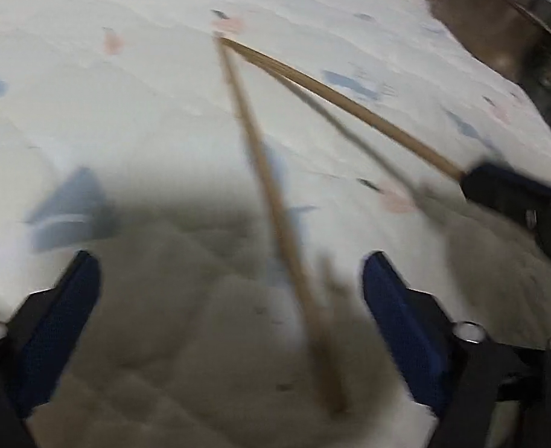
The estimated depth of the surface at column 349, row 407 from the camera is 13.3 centimeters.
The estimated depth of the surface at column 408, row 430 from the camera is 13.3 centimeters.
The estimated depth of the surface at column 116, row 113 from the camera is 17.7 centimeters.
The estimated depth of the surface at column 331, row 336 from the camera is 14.8 centimeters.
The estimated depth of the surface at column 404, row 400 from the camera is 14.0 centimeters.
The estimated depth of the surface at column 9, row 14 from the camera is 19.2 centimeters.
